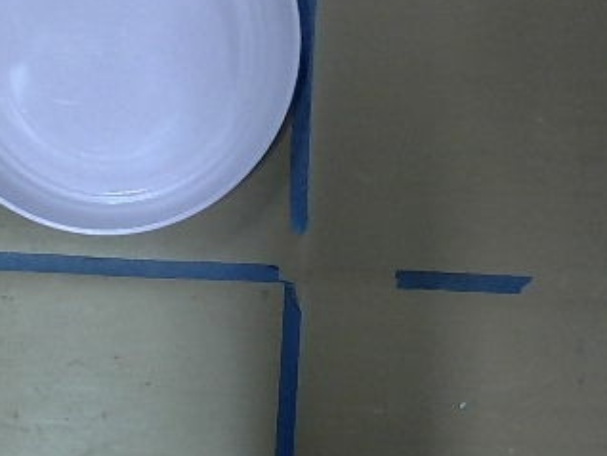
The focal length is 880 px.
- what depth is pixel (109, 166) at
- About 472 mm.
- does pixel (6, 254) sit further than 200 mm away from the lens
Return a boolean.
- True
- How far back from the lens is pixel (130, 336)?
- About 481 mm.
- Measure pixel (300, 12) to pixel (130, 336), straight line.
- About 200 mm.
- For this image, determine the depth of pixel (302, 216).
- About 486 mm.
